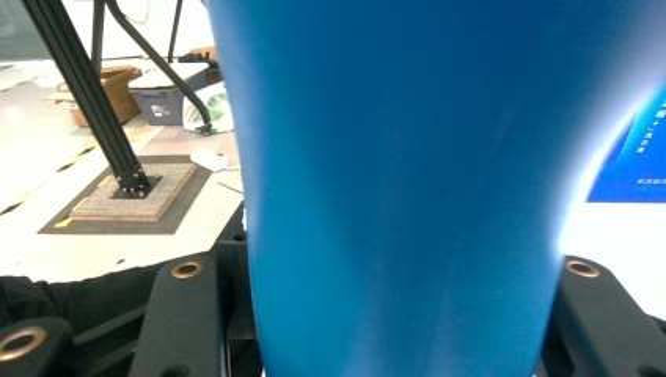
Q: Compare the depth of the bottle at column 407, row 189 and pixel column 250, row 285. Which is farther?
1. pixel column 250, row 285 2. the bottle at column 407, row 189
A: 1
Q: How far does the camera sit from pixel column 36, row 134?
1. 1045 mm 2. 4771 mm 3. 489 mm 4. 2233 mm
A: 4
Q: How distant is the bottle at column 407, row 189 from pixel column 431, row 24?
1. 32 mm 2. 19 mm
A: 2
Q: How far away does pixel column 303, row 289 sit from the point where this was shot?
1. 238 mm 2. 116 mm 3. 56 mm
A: 3
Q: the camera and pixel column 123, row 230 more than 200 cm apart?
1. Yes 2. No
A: 2
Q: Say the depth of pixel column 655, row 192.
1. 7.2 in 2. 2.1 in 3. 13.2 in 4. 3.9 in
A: 3
